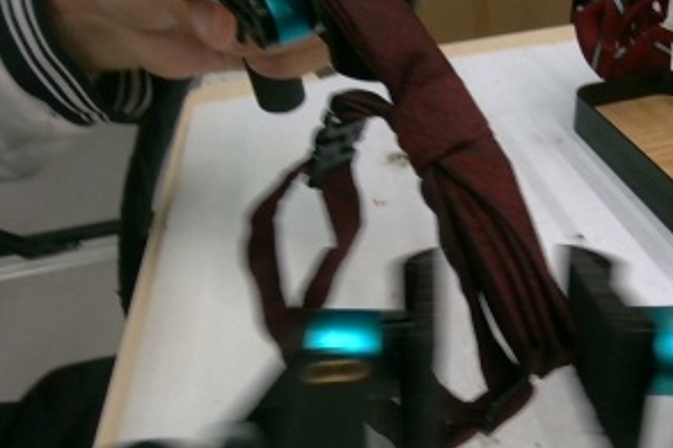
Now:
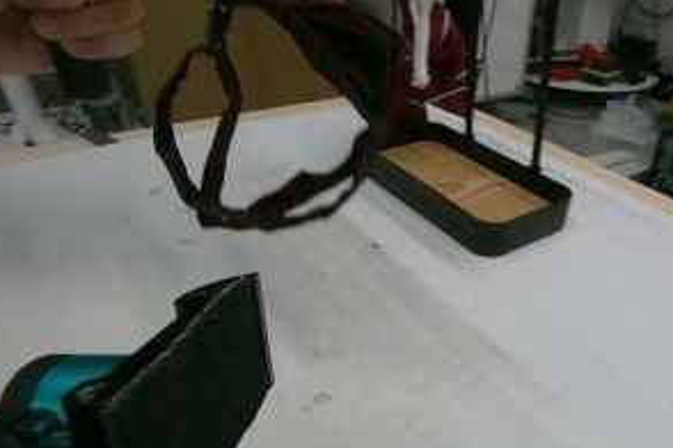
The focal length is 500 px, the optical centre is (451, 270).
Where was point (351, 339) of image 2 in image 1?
hidden
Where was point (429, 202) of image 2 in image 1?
[657, 188]
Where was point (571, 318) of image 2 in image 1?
out of view
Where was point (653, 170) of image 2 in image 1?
out of view
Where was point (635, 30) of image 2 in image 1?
out of view
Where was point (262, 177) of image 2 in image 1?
hidden
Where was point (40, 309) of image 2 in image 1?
[242, 259]
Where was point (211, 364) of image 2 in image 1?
on the gripper
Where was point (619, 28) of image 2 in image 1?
out of view
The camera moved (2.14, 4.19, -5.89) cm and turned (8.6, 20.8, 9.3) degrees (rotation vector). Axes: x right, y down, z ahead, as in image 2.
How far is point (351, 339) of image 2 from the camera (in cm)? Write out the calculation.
In image 1: hidden, so can't triangulate
Depth ≈ 29.3 cm
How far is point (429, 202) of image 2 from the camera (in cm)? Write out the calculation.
In image 1: (657, 188)
Lens distortion: small
Without the rotation = (657, 188) rotated by (-8.6, -20.8, -9.3) degrees = (455, 252)
Disparity in y = 252 - 202 = 50 px
Pixels from centre = 252 - 270 = -18 px
Depth = (focal length * move down - pixels from centre * move ahead) / disparity = (500 * 4.19 - (-18) * (-5.89)) / 50 = (2095 - 106.02) / 50 = 1988.98 / 50 = 39.8 cm
